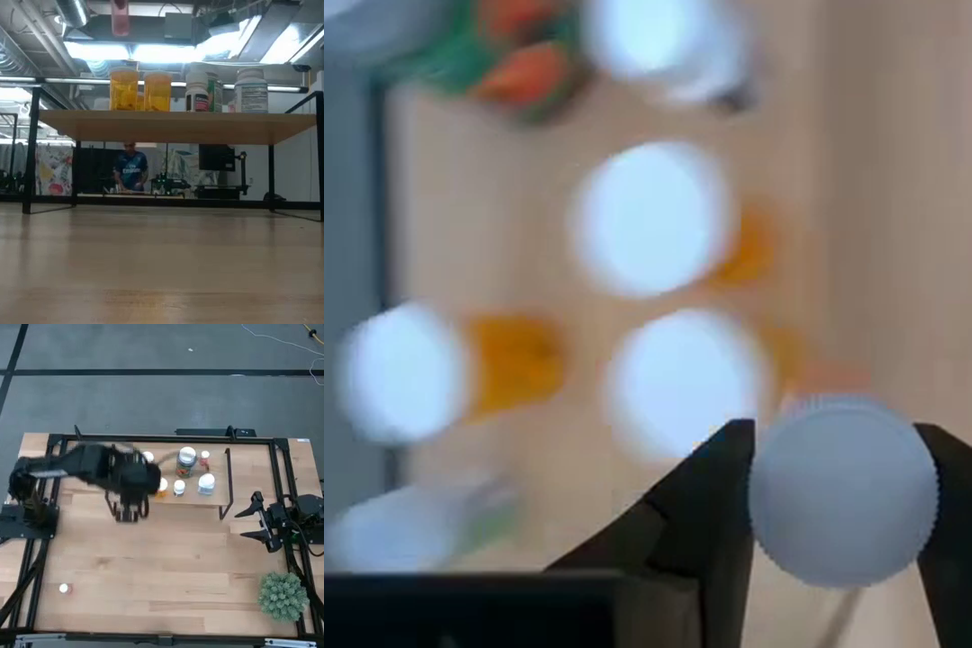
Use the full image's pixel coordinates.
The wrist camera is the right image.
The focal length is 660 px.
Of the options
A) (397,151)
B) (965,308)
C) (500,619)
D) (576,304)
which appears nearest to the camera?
(500,619)

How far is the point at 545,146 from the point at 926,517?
16.50 inches

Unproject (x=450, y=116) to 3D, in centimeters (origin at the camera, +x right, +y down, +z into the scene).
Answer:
(-13.3, -14.4, 49.4)

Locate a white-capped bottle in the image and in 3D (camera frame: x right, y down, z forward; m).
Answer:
[843,491], at (0.026, 0.022, 0.084)

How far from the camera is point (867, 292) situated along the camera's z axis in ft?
1.210

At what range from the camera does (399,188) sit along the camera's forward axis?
1.685 feet

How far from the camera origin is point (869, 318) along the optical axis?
0.368 m

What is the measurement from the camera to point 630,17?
7.80 inches

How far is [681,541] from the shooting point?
0.067 meters

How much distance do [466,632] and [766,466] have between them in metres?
0.056

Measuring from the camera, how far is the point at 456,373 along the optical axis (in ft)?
1.010

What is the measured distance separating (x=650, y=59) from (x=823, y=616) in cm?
32.5

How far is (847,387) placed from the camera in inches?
14.67

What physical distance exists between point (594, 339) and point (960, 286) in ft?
0.758

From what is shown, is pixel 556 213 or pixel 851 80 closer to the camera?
pixel 851 80

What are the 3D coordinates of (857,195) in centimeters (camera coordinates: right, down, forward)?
(12.3, -7.6, 37.2)

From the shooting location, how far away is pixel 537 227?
0.464 m

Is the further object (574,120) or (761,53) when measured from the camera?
(574,120)
